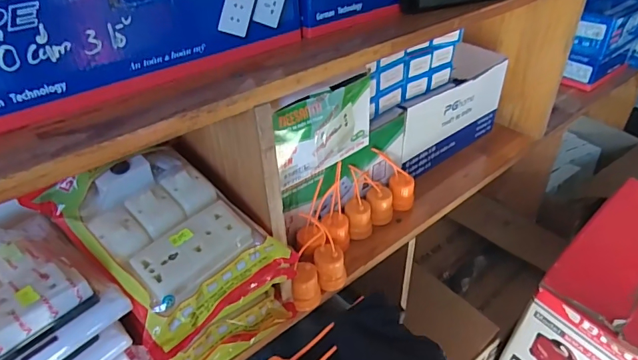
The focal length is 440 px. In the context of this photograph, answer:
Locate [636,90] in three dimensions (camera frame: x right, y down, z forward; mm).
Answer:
(896, -253, 1212)

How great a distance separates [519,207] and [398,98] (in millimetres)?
602

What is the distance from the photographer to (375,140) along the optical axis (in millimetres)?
612

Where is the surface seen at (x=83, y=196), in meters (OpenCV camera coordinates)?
(-0.229, 0.016, 0.428)

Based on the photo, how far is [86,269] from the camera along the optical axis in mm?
382

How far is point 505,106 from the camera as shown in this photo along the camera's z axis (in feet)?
2.858

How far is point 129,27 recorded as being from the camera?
0.327 m

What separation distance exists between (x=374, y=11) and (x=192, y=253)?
1.058 feet

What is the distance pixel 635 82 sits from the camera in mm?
1205

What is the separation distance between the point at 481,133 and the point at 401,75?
1.008 feet

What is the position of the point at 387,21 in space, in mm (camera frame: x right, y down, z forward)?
(79, -183, 502)

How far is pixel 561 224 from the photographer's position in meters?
1.060

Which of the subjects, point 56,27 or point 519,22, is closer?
point 56,27

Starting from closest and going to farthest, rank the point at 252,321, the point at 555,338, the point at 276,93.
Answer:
the point at 276,93 → the point at 252,321 → the point at 555,338

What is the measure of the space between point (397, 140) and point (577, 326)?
37.6 cm

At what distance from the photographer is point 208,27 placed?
36.9cm

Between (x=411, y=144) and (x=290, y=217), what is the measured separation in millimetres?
242

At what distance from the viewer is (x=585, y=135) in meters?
1.324

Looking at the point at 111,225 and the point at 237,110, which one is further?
the point at 111,225

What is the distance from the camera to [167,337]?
0.369 m

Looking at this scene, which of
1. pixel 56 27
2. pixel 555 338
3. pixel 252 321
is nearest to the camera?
pixel 56 27

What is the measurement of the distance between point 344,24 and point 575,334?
55.5cm

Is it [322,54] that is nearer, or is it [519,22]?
[322,54]
